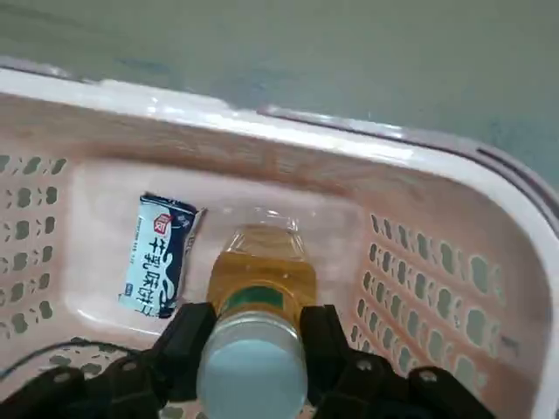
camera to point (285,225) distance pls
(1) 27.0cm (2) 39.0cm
1
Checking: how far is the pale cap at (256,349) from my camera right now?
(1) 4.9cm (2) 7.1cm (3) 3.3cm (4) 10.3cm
4
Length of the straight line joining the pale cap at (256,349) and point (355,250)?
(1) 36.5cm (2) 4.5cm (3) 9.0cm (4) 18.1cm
4
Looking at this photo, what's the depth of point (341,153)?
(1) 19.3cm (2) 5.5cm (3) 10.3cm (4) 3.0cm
3
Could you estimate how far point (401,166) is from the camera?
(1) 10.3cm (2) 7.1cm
1
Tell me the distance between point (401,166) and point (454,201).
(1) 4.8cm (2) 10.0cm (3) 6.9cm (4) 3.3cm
4
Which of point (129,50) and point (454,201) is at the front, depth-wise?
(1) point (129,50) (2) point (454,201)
2
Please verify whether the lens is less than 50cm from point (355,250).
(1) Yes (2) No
1
